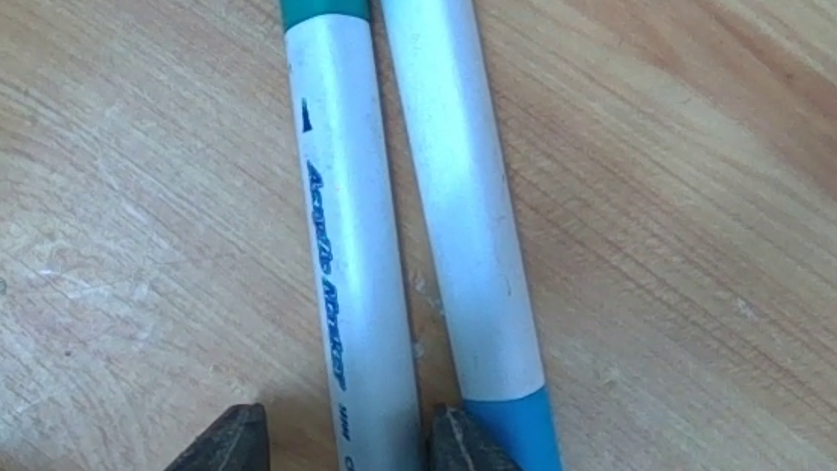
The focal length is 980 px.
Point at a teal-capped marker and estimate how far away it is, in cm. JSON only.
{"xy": [334, 236], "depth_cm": 14.1}
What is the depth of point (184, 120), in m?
0.15
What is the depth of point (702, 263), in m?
0.15
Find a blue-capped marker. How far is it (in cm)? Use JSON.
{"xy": [448, 190], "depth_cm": 14.1}
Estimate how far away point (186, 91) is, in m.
0.15
